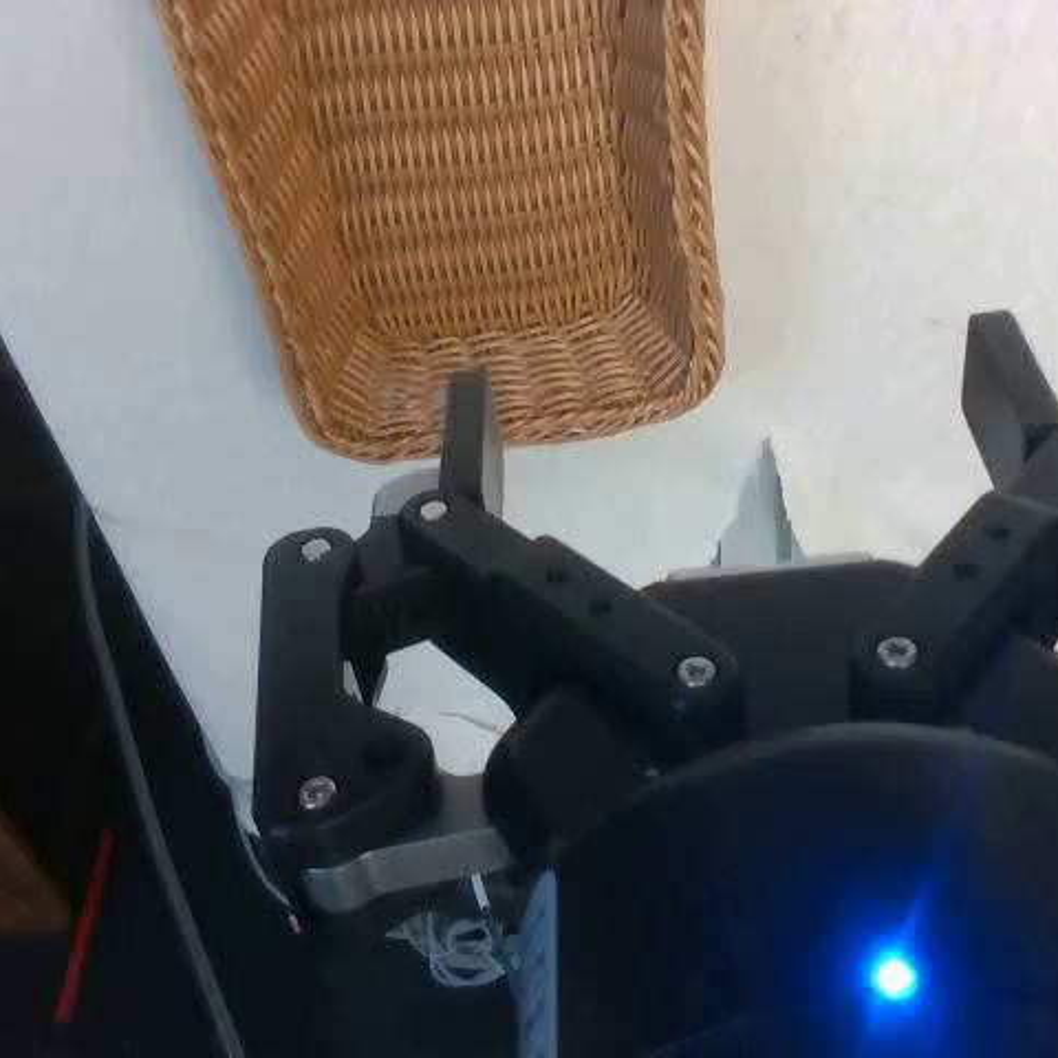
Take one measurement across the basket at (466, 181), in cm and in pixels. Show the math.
Physical size: about 18.6 cm
Edge pixels: (239, 232), (707, 203)
Apparent size = sqrt((707 - 239)^2 + (232 - 203)^2) = 469 px
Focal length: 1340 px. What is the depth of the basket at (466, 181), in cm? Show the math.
Distance from the camera = focal length * physical size / apparent size = 1340 * 18.6 / 469 = 53.1 cm
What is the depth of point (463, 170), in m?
0.57
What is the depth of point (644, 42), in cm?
50.4
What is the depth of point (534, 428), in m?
0.61
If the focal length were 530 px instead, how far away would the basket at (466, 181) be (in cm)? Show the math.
Distance from the camera = focal length * physical size / apparent size = 530 * 18.6 / 469 = 21.0 cm
